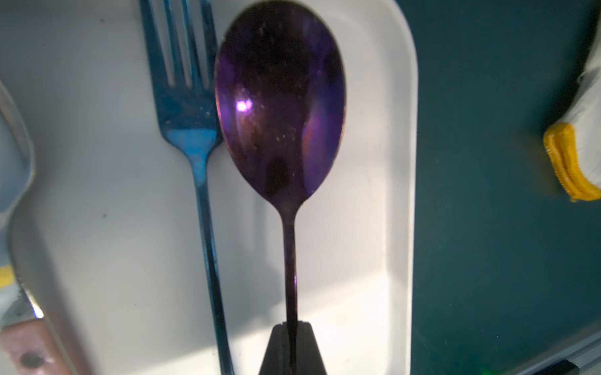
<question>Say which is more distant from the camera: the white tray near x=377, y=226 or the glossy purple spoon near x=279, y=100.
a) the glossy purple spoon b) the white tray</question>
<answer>b</answer>
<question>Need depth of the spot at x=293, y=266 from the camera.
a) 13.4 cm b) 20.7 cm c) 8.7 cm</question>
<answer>c</answer>
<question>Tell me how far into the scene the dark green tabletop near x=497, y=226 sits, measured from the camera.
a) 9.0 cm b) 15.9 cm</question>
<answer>b</answer>
